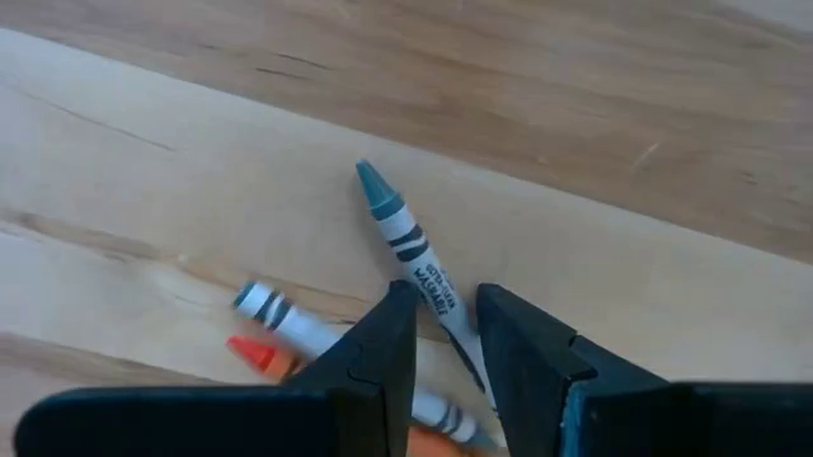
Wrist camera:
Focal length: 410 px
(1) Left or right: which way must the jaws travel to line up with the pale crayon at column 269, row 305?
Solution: From what I can see, left.
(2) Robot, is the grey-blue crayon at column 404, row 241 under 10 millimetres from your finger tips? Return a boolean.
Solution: false
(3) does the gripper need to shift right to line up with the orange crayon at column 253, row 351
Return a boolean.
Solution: false
